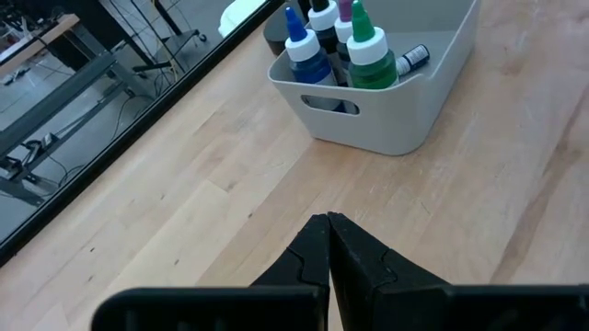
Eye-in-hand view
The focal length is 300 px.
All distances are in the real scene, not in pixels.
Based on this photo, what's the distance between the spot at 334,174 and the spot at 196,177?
17.2 cm

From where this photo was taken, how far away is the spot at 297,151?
31.2 cm

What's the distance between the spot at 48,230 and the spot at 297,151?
38.1 cm

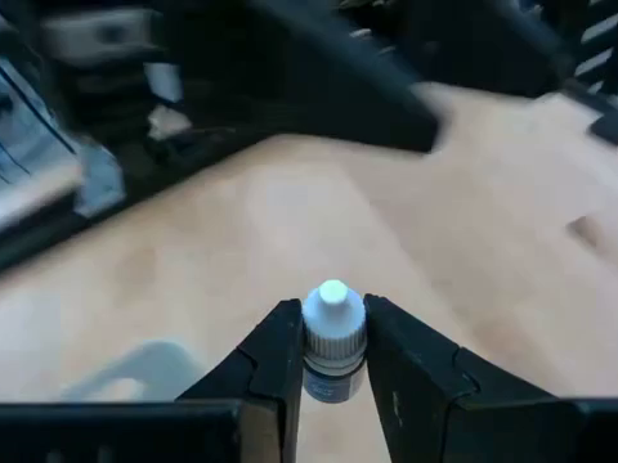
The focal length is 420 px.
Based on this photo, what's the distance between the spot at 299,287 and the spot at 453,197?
13.7 cm

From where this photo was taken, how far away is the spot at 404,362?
7.5 cm

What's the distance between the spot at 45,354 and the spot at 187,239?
15.2 cm

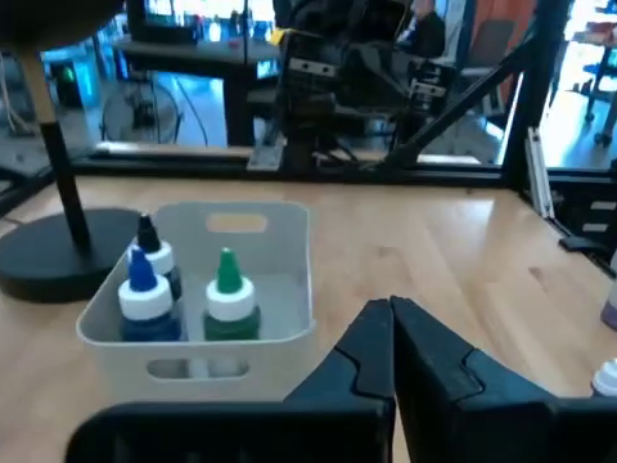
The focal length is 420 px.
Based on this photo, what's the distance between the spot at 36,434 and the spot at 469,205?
56.6 cm

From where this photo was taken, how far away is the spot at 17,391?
30.5 cm

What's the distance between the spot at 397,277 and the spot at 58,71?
446.8 cm

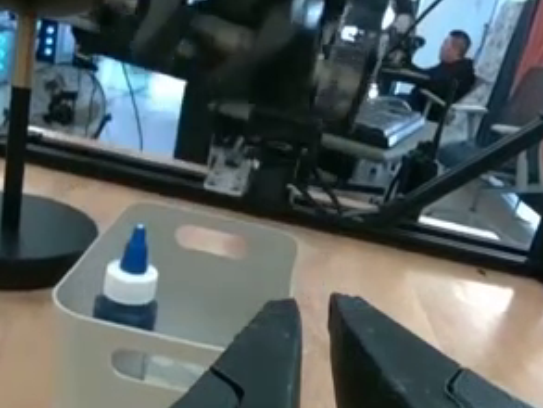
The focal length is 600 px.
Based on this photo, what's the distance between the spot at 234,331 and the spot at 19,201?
21.3 cm

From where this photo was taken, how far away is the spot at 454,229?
83.7 cm

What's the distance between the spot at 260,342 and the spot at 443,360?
2.5 cm

